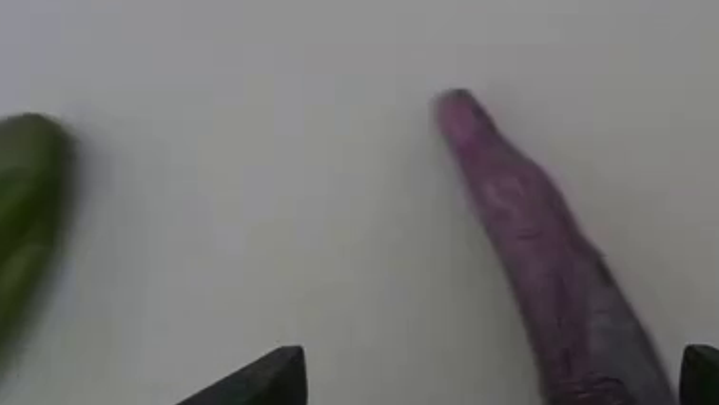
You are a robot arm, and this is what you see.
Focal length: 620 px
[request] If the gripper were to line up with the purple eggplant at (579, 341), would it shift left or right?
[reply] right
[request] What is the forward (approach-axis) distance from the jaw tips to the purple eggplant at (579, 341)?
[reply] 0.8 inches
